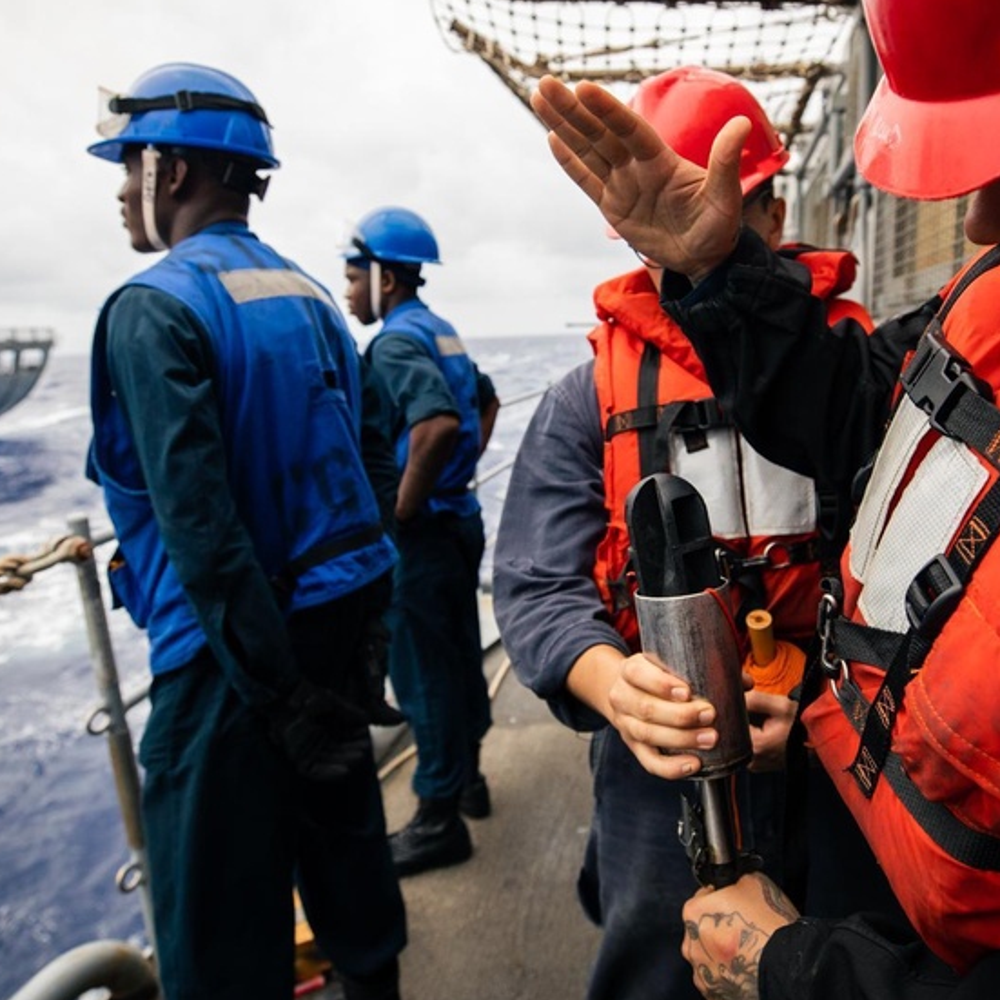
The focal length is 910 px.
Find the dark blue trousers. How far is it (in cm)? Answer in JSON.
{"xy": [441, 650], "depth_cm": 244.8}
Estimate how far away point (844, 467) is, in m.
1.153
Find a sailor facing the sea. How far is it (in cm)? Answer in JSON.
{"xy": [431, 529], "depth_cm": 257.8}
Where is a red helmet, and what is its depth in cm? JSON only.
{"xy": [705, 118], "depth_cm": 131.8}
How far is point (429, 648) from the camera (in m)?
2.438
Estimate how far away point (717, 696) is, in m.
0.991
